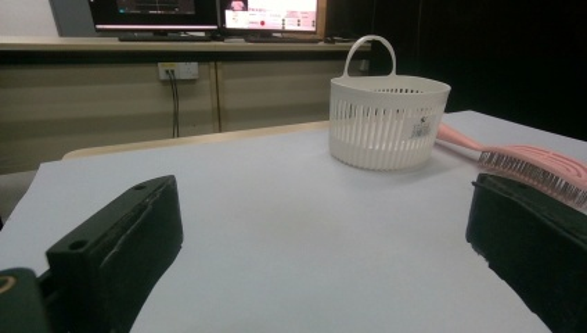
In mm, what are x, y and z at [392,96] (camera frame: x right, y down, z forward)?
(109, -78, 333)

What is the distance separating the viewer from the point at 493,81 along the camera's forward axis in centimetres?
106.4

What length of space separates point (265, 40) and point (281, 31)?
0.895 ft

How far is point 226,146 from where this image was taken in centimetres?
43.5

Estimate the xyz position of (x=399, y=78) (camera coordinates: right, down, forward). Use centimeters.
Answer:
(15.7, -13.2, 44.9)

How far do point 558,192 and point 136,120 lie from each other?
1458mm

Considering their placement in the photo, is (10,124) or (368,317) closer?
(368,317)

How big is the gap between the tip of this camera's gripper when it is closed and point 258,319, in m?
0.120

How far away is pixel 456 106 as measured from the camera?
4.039ft

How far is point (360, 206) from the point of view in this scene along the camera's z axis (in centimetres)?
30.7

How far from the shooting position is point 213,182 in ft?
1.115

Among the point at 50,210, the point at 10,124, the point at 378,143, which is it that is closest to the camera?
the point at 50,210

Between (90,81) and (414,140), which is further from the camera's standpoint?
(90,81)

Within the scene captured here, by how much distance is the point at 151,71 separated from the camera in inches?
51.08

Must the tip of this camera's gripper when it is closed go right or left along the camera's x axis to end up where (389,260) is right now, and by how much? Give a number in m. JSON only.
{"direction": "right", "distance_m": 0.066}

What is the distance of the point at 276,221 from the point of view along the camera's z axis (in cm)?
28.0

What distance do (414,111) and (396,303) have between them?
0.222 metres

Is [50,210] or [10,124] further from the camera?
[10,124]

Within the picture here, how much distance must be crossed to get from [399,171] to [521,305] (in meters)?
0.202

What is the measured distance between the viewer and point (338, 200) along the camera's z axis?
0.315m

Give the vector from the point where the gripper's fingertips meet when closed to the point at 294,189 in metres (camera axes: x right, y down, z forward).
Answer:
(-0.010, 0.018, 0.220)

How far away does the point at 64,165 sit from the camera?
14.35 inches

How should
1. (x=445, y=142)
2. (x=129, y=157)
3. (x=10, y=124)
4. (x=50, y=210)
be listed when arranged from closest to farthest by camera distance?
(x=50, y=210) < (x=129, y=157) < (x=445, y=142) < (x=10, y=124)

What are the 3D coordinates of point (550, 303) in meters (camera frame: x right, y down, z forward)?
(0.061, 0.032, 0.071)

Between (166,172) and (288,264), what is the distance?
0.678 ft

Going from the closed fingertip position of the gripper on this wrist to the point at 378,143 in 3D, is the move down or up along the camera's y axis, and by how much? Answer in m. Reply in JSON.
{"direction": "up", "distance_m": 0.035}

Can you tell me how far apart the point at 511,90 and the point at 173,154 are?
110.4 centimetres
